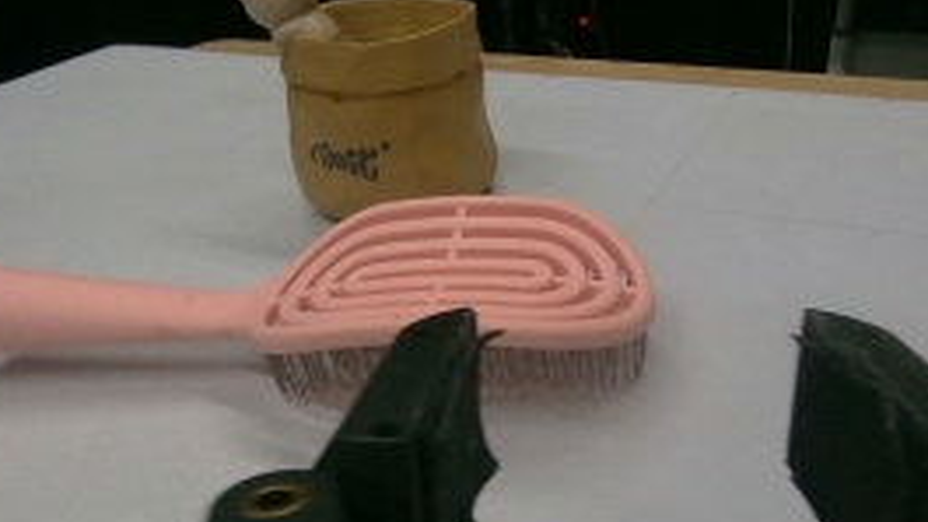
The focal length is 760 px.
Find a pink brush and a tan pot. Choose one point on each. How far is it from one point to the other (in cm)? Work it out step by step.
Pink brush: pixel (520, 257), depth ≈ 22.8 cm
Tan pot: pixel (390, 124), depth ≈ 28.3 cm
Difference in the image plane ≈ 7.7 cm
Depth difference = 28.3 − 22.8 = 5.5 cm
Distance = √(difference in the image plane² + depth difference²) = √(7.7² + 5.5²) = 9.5 cm
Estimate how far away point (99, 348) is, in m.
0.260
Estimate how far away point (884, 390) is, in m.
0.082
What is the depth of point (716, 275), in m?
0.271
